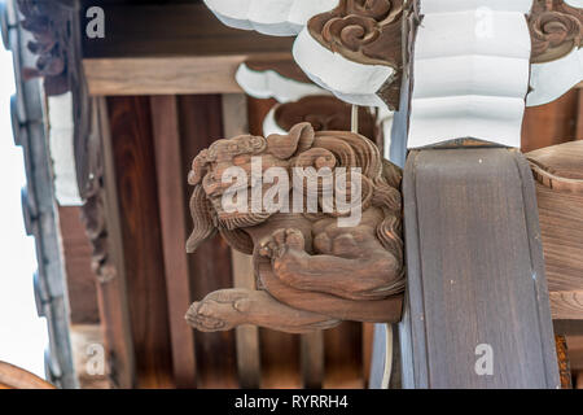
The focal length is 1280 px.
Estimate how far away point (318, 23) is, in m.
2.779
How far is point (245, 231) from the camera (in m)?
2.604
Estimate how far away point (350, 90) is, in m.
2.805
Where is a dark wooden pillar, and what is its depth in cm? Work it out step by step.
Position in the image: (476, 274)
Endpoints: (463, 149), (486, 385)
Size in pixels = sqrt((486 - 463)^2 + (385 - 149)^2) = 237 px
Actual size: about 46.0 cm
Distance from the camera = focal length * actual size / size in pixels = 1280 * 46.0 / 237 = 248.4 cm
